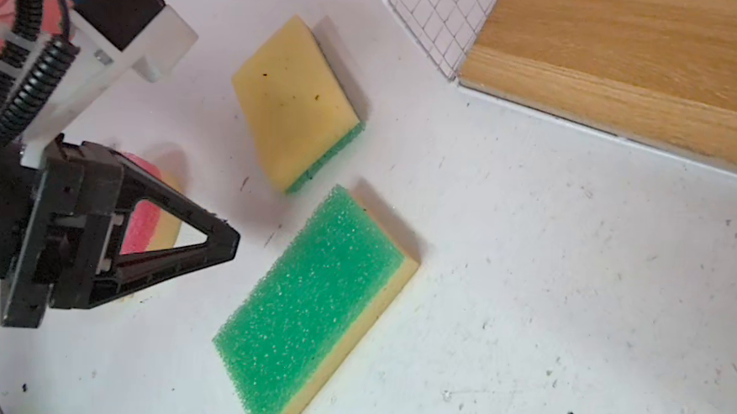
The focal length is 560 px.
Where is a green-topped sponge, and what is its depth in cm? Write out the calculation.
Location: (340, 274)
Edges: (239, 395), (378, 225)
Size in the image = √((378 - 239)² + (395 - 225)²) = 220 px
True size ≈ 11.6 cm
Depth = focal length · true size / size in the image = 560 · 11.6 / 220 = 29.5 cm
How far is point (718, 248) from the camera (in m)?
0.24
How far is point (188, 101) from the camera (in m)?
0.49
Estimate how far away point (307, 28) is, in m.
0.42
